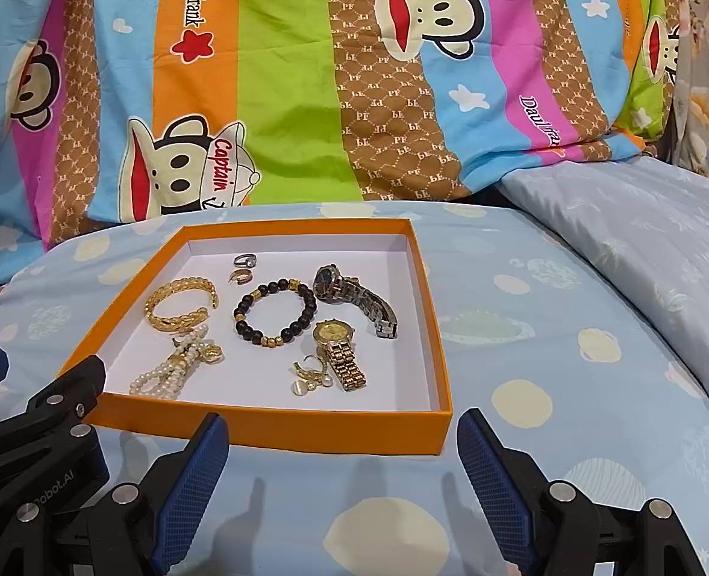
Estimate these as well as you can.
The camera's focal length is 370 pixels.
(1) What's the distance to the spot at (374,552) from the camera position? Give it in cm. Digits only.
Solution: 11.8
(2) What's the depth of the spot at (543,219) in this frame? Give it in cm. Digits only.
Solution: 38.3
(3) In this image, which is closer: the spot at (282,264) or the spot at (190,125)?
Solution: spot at (282,264)
(4) What's the camera's distance to the spot at (543,354)? Give it in cm. Digits only.
Solution: 21.2
(5) How far off is the spot at (121,44) from whoever took this picture? Give it in cm. Digits only.
Solution: 40.5
(6) what is distance of the spot at (69,499) to the camera
Give it in cm. Digits only.
Solution: 6.6
(7) Roughly how far is the spot at (282,264) from the spot at (121,44) in the actual scene? Give it in cm. Digits only.
Solution: 48.4
(8) How far is the spot at (543,354) located from the spot at (374,552)? Give it in cm. Digits only.
Solution: 15.8
